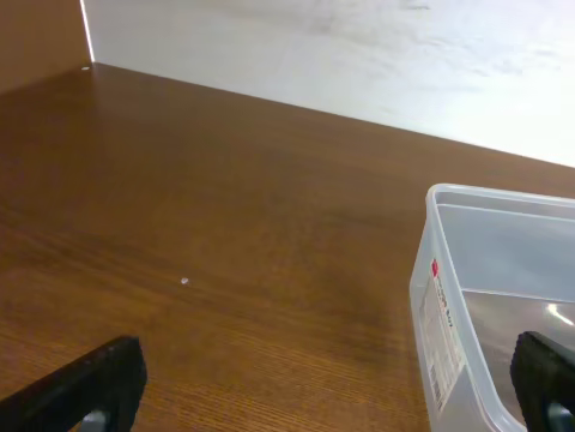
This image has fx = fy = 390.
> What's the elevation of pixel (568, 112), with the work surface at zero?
Its height is 7.5 centimetres.
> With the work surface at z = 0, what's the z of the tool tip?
I'd estimate 15.8 centimetres.
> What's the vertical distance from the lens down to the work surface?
It's 24.2 centimetres up.
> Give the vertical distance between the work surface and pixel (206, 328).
Its height is 0.0 centimetres.
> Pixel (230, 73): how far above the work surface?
It's 2.7 centimetres up.
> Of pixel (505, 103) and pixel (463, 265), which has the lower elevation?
Pixel (463, 265) is lower.
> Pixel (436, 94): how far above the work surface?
Its height is 6.1 centimetres.
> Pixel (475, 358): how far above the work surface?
Its height is 9.6 centimetres.
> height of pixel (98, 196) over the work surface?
Its height is 0.0 centimetres.
